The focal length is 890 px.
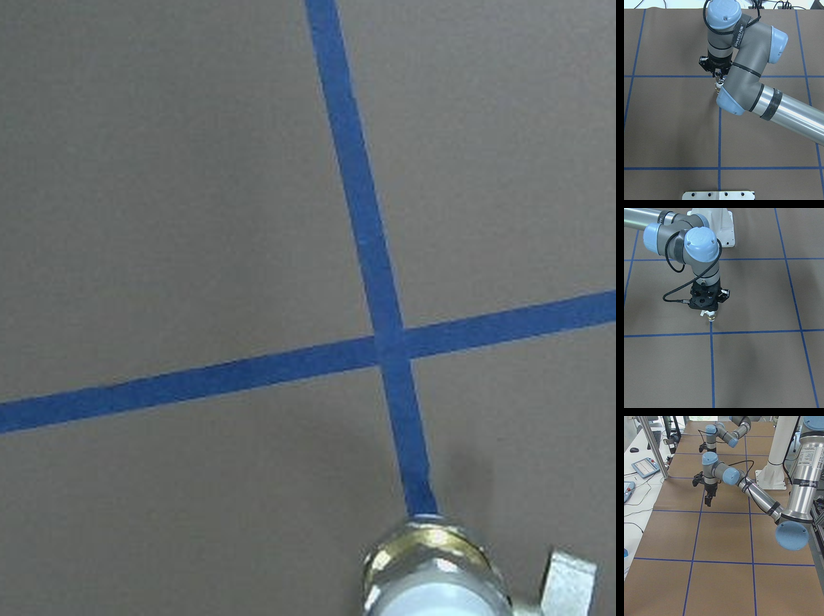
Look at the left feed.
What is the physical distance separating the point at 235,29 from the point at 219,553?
17.4cm

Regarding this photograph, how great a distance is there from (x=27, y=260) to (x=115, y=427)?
64 millimetres

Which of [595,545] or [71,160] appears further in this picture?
[71,160]

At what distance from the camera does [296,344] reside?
0.29m

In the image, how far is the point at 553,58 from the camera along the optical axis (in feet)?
0.93

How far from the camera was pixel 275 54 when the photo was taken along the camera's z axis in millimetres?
294

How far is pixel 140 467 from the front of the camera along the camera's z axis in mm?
299

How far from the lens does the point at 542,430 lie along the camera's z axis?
0.930ft

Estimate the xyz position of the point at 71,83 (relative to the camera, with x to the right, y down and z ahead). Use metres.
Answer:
(-0.079, -0.075, 0.302)

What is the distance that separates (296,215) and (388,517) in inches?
4.09

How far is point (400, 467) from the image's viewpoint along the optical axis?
0.29 meters

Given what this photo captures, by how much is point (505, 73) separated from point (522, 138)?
0.072 ft

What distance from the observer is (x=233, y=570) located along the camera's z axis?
295 mm

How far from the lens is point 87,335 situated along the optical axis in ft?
0.99

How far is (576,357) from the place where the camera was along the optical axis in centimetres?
28.2

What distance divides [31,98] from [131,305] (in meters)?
0.08

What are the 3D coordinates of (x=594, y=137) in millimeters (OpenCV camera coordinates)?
(92, -55, 282)

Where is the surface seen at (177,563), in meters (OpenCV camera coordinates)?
(-0.044, 0.086, 0.297)

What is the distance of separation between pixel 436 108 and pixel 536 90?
0.106ft
